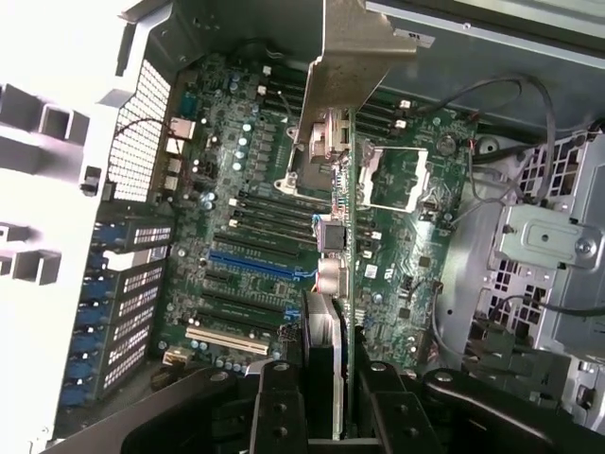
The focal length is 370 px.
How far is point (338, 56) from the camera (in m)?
0.10
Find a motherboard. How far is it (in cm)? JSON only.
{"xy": [249, 196], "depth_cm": 38.4}
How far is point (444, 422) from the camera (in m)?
0.10
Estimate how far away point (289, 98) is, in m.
0.38
